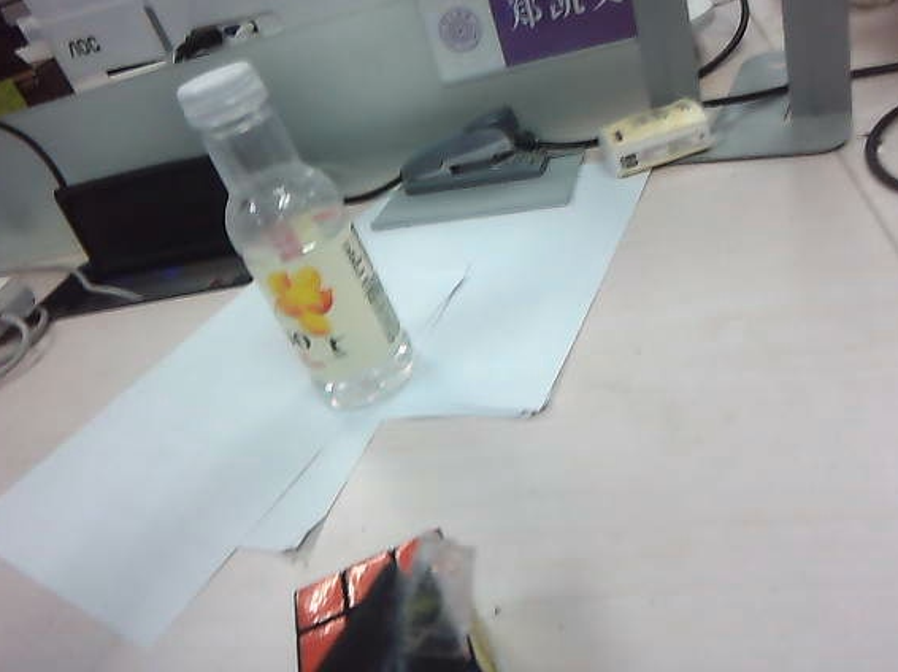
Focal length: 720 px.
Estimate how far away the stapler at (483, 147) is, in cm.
65.6
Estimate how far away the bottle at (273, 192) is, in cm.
39.0
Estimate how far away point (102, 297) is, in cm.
69.2
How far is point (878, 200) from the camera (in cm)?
45.0
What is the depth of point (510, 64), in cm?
62.0
